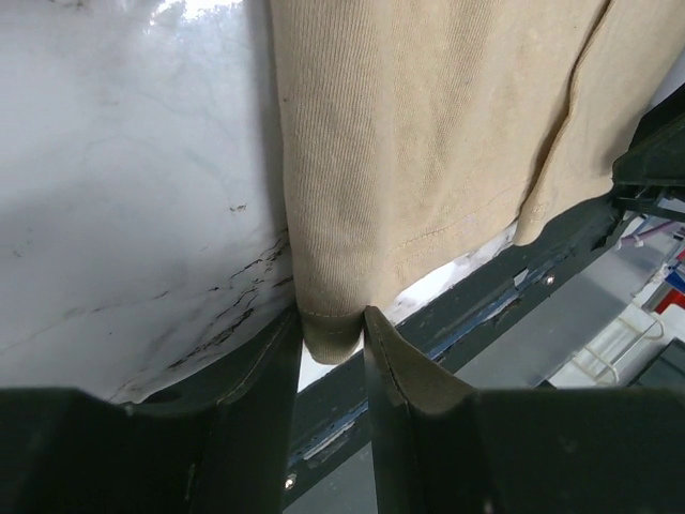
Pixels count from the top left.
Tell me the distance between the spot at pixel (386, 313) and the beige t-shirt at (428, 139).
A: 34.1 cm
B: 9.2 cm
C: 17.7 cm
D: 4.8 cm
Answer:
B
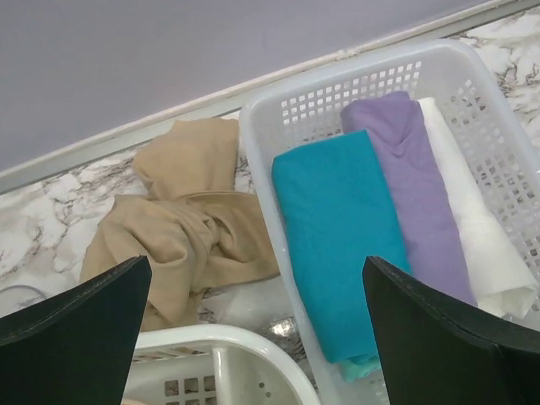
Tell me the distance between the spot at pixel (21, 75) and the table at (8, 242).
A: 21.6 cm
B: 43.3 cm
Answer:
A
